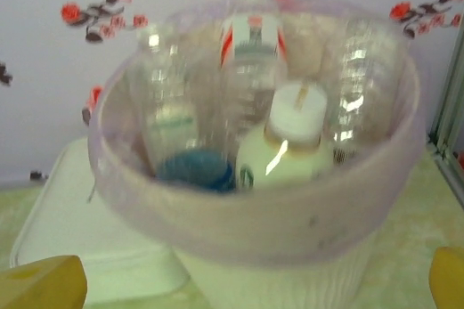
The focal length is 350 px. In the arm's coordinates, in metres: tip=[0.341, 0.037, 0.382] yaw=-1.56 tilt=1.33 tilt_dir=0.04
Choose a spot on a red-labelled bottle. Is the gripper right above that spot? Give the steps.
Red-labelled bottle: pixel (250, 43)
Going straight down, the gripper lands: below the image
Offset right in the image ≈ -0.006 m
Offset up in the image ≈ 0.249 m
Image right, in the arm's axes = (cos(yaw), sin(yaw)) = (cos(-1.56), sin(-1.56)) = (0.011, -1.000)
Image up, in the arm's axes = (-sin(yaw), cos(yaw)) = (1.000, 0.011)
Move = offset right * image right + offset up * image up = -0.006 * (0.011, -1.000) + 0.249 * (1.000, 0.011) = (0.249, 0.009) m
Target = tip + move = (0.341, 0.037) + (0.249, 0.009) = (0.590, 0.046) m
Distance to move = sqrt(0.249^2 + 0.009^2) = 0.249 m
Lined up (within 0.02 m)? 0.249 >= 0.02, so no
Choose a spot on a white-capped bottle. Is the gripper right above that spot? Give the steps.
White-capped bottle: pixel (288, 147)
Going straight down, the gripper lands: below the image
Offset right in the image ≈ 0.014 m
Offset up in the image ≈ 0.098 m
Image right, in the arm's axes = (cos(yaw), sin(yaw)) = (cos(-1.56), sin(-1.56)) = (0.011, -1.000)
Image up, in the arm's axes = (-sin(yaw), cos(yaw)) = (1.000, 0.011)
Move = offset right * image right + offset up * image up = 0.014 * (0.011, -1.000) + 0.098 * (1.000, 0.011) = (0.098, -0.013) m
Target = tip + move = (0.341, 0.037) + (0.098, -0.013) = (0.439, 0.024) m
Distance to move = sqrt(0.098^2 + (-0.013)^2) = 0.099 m
Lined up (within 0.02 m)? 0.099 >= 0.02, so no
